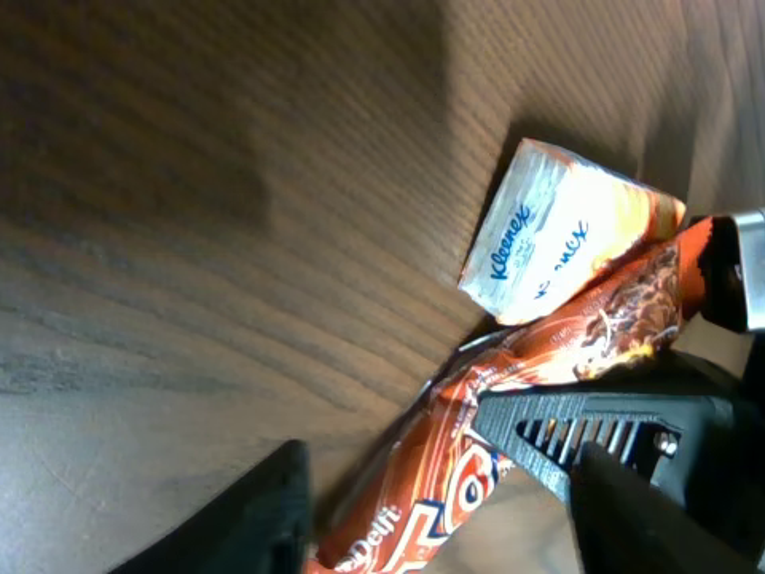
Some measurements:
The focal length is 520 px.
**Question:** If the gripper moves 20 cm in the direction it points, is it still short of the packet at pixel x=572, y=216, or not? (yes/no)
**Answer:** no

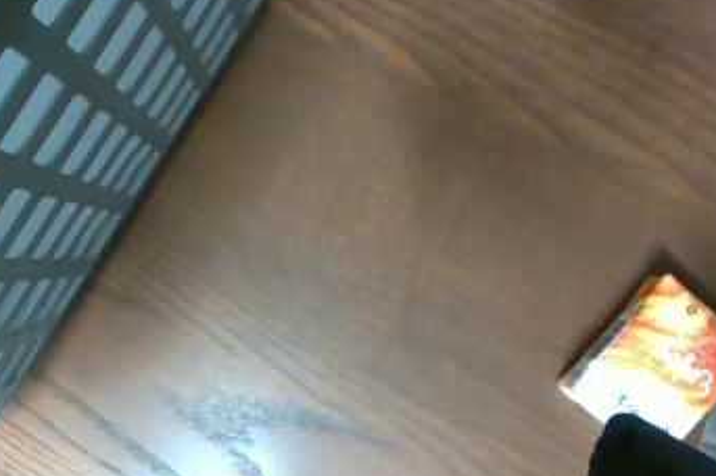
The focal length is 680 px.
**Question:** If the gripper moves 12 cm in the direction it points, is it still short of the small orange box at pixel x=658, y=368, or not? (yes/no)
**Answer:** yes

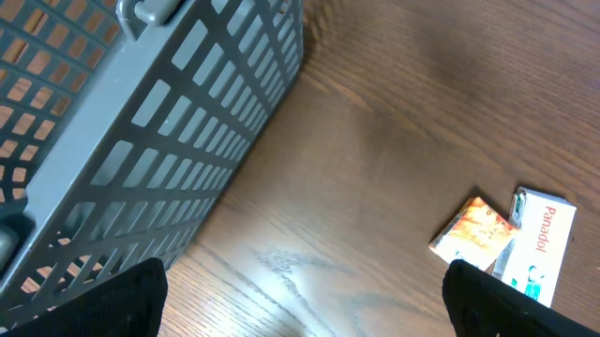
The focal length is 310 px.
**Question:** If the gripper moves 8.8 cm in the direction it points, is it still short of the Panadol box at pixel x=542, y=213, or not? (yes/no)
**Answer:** yes

